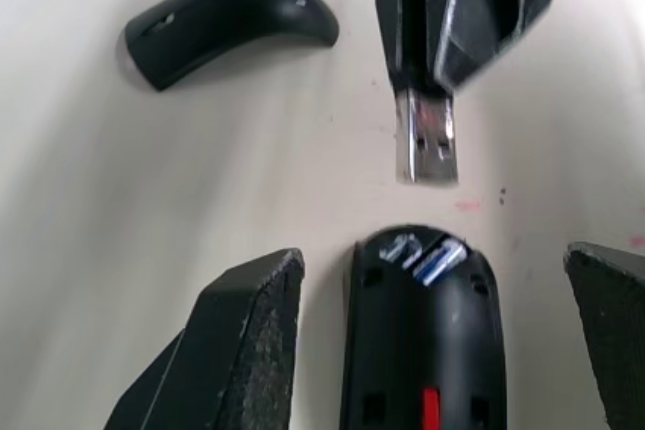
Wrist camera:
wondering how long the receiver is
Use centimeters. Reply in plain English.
It's about 1.4 cm long.

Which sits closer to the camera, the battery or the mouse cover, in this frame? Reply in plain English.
It looks like the battery is nearer.

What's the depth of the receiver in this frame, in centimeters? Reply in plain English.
Roughly 9.2 cm from the viewpoint.

